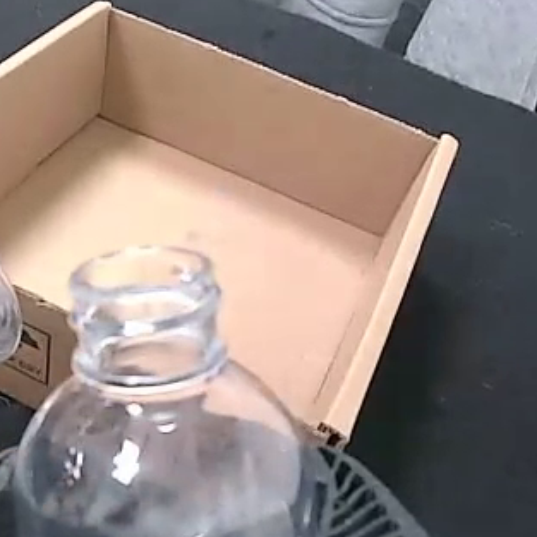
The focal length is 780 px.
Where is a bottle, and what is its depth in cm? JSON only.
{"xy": [167, 501], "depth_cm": 10.5}
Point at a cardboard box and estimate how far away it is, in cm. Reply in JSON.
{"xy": [117, 134], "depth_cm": 36.3}
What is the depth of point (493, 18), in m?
0.625
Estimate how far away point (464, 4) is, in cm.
63.2
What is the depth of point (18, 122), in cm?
30.2
